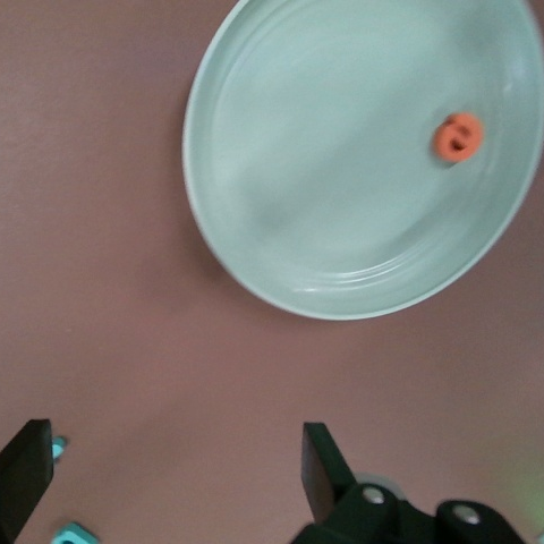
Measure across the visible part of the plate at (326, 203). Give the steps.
Actual size ≈ 19.7 cm
Opposite edges: (184, 159), (538, 159)
Size in the image = 538 − 184 = 354 px
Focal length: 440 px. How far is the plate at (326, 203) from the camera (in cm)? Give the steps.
Depth = focal length × actual size / size in the image = 440 × 19.7 / 354 = 24.5 cm
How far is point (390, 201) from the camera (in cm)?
26.8
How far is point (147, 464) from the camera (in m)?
0.327
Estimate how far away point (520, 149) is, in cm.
24.6
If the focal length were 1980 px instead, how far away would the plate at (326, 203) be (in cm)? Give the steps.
Depth = focal length × actual size / size in the image = 1980 × 19.7 / 354 = 110.2 cm
